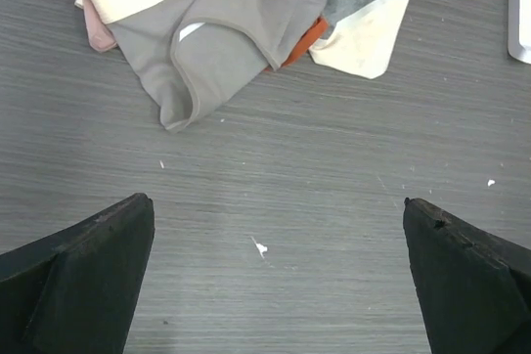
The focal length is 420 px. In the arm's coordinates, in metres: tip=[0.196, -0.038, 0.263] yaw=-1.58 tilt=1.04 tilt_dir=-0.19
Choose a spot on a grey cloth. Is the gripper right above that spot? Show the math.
Grey cloth: at (257, 2)
Where the gripper would land: (202, 207)
Gap right in the image ≈ 0.040 m
Gap up in the image ≈ 0.185 m
Image right, in the arm's axes = (cos(yaw), sin(yaw)) = (cos(-1.58), sin(-1.58)) = (-0.009, -1.000)
Image up, in the arm's axes = (-sin(yaw), cos(yaw)) = (1.000, -0.009)
Move = gap right * image right + gap up * image up = 0.040 * (-0.009, -1.000) + 0.185 * (1.000, -0.009) = (0.185, -0.042) m
Goal = tip + move = (0.196, -0.038) + (0.185, -0.042) = (0.381, -0.080) m
Length of the move = sqrt(0.185^2 + (-0.042)^2) = 0.190 m
Lined up (within 0.02 m)? 0.190 >= 0.02, so no
